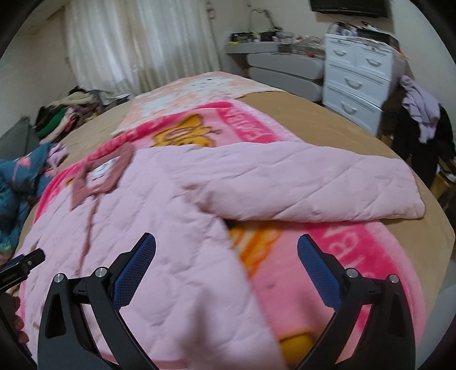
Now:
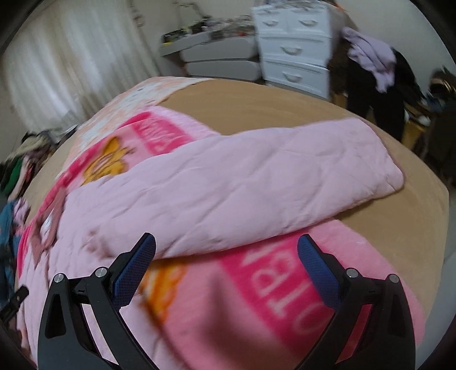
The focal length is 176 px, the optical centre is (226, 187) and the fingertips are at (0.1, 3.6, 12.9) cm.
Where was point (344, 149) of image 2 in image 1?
[391, 178]
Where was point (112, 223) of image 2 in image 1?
[224, 182]
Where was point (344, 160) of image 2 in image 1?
[390, 186]
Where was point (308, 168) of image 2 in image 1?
[370, 183]
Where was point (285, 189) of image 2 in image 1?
[357, 192]
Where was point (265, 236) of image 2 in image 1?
[343, 218]
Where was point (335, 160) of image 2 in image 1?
[385, 184]
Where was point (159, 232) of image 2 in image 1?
[275, 198]
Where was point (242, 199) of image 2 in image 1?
[332, 190]
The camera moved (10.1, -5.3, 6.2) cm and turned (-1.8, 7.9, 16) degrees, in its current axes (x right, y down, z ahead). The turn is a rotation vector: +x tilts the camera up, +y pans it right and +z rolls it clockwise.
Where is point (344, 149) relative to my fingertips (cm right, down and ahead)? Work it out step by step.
In image 1: (391, 178)
Lens distortion: too large to triangulate
Estimated depth ≈ 19.1 cm
Right of the camera ≈ 15.6 cm
Down from the camera ≈ -5.0 cm
Offset = (right, down, depth) − fingertips = (15.6, -5.0, 19.1) − (0.1, 3.6, 12.9) = (15.5, -8.6, 6.2) cm
Would closing now pinch that exact spot? no
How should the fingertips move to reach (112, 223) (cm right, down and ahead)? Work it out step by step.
In image 1: (224, 182)
Lens distortion: too large to triangulate
Estimated depth ≈ 17.5 cm
Right of the camera ≈ -13.8 cm
Down from the camera ≈ 4.4 cm
Offset = (right, down, depth) − fingertips = (-13.8, 4.4, 17.5) − (0.1, 3.6, 12.9) = (-13.9, 0.8, 4.6) cm
Would closing now pinch that exact spot? no
